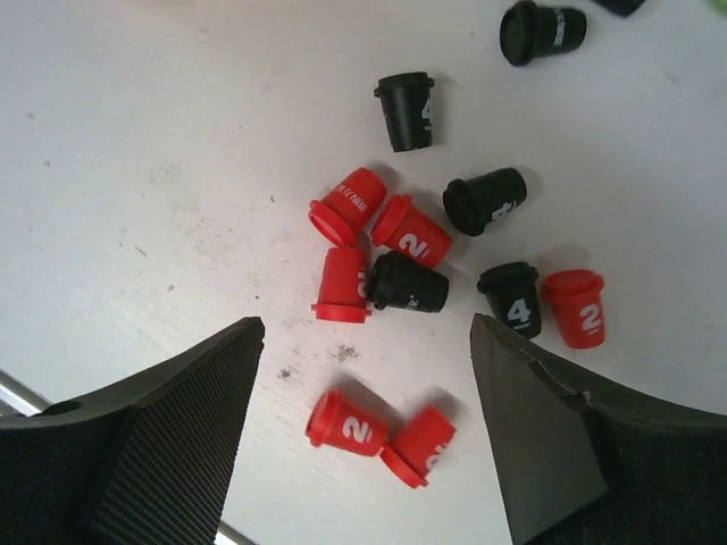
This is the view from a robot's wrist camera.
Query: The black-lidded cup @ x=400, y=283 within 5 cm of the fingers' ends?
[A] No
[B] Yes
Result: [A]
